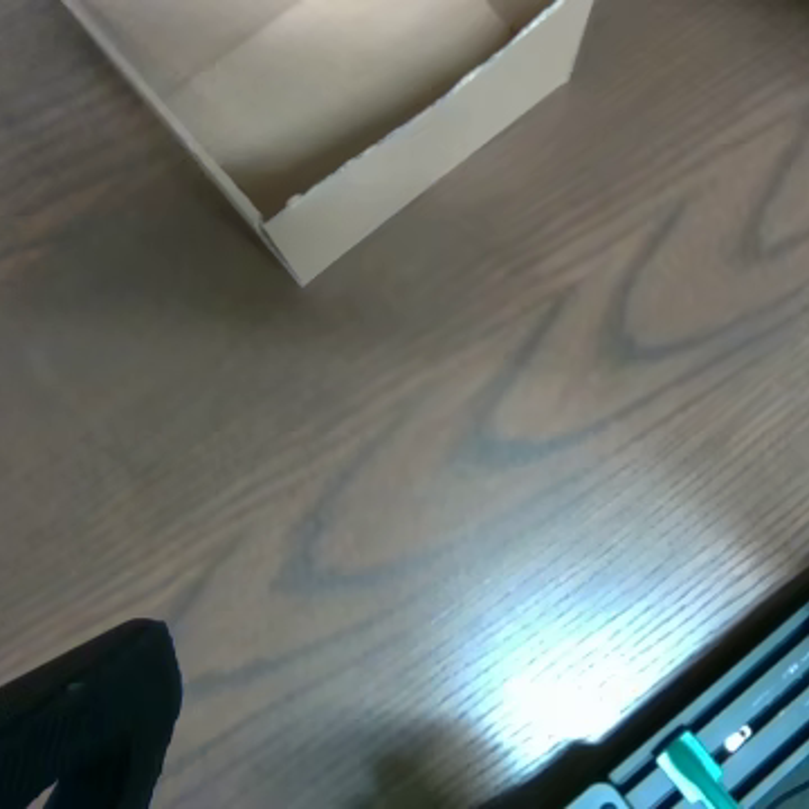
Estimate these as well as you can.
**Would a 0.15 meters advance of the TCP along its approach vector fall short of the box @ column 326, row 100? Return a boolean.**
true

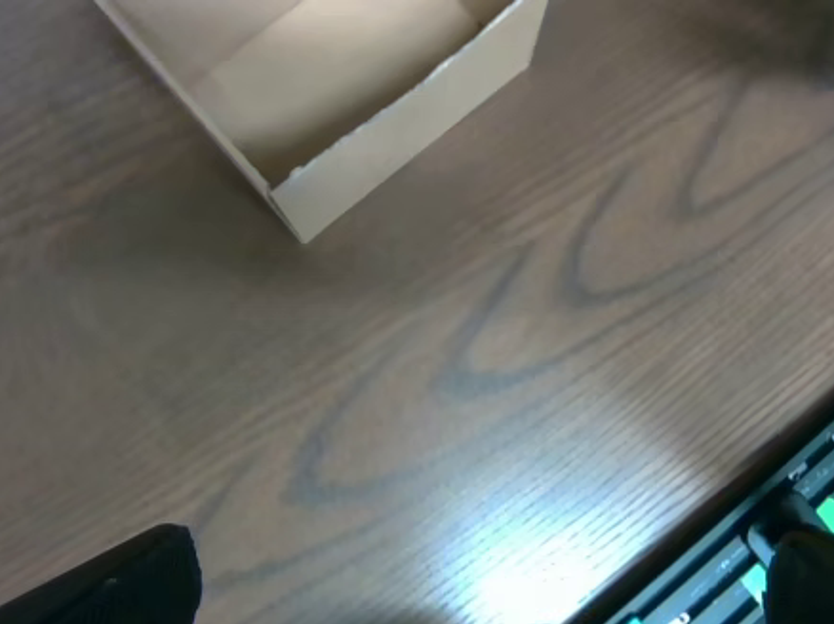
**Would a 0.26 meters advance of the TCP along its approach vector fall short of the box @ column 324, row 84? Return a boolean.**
true

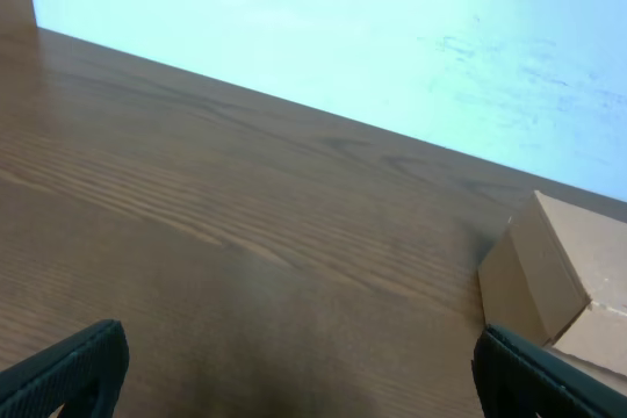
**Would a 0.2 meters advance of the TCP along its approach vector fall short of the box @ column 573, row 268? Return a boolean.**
false

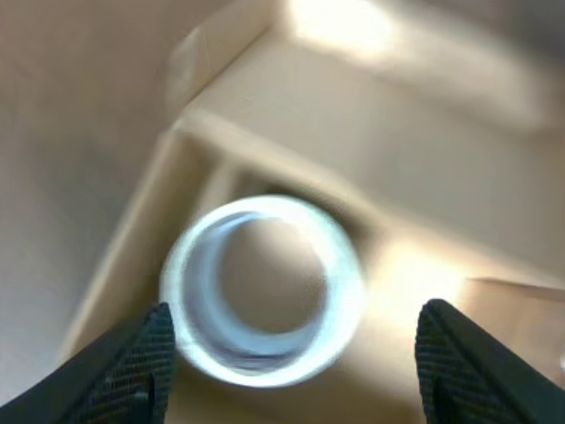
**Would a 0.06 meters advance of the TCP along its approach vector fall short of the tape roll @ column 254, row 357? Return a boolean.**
true

